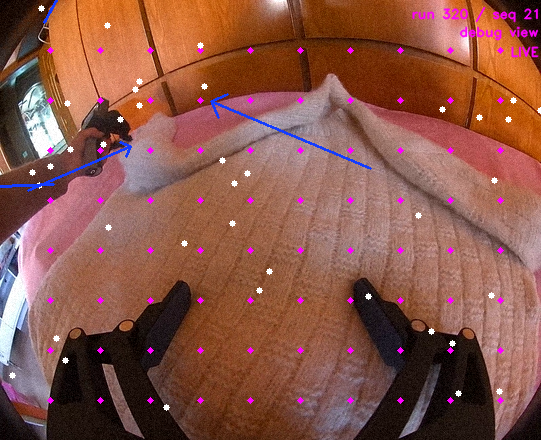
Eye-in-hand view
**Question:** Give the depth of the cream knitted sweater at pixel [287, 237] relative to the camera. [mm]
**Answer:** 131 millimeters.

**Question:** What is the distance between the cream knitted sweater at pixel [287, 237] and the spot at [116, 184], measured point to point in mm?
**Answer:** 342 millimeters.

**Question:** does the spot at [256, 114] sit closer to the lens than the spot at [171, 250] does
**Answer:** No.

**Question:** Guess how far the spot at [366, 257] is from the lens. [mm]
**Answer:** 112 millimeters.

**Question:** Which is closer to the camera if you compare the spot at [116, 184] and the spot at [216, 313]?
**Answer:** The spot at [216, 313].

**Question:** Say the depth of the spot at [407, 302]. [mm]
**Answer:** 89 millimeters.

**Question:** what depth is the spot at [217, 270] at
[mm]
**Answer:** 123 millimeters.

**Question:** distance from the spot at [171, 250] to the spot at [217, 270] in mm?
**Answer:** 44 millimeters.

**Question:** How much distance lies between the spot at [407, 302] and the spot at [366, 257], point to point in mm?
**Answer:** 37 millimeters.

